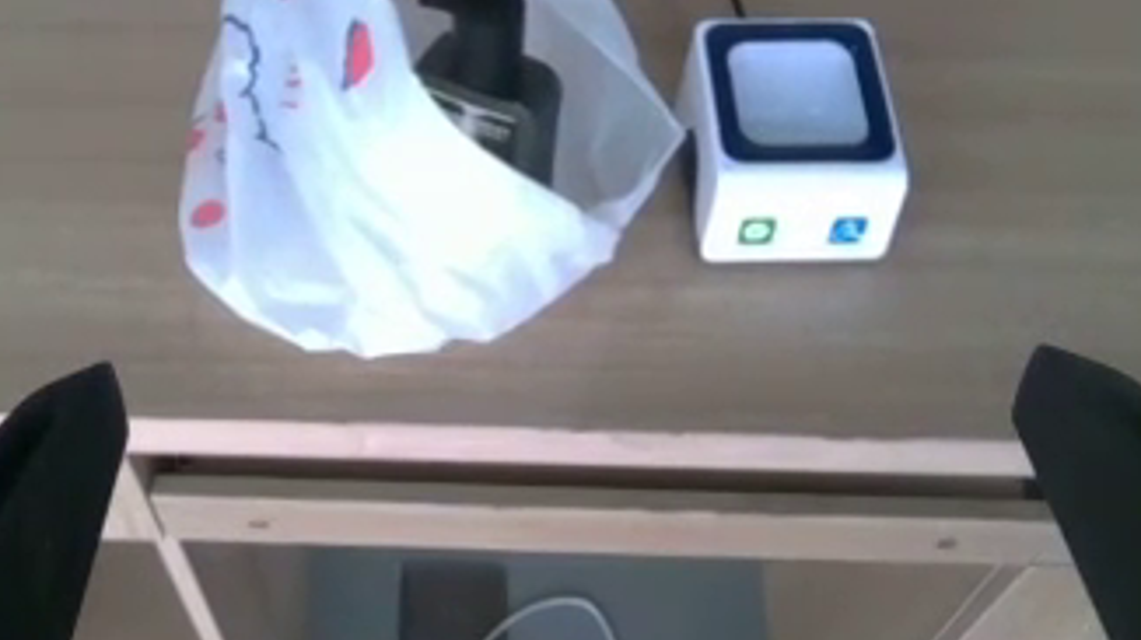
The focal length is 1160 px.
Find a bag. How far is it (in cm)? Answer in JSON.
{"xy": [383, 246], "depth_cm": 48.2}
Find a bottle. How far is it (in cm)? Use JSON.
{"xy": [495, 85], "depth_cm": 48.9}
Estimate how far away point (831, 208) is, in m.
0.54
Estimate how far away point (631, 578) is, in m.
1.26
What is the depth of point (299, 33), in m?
0.50
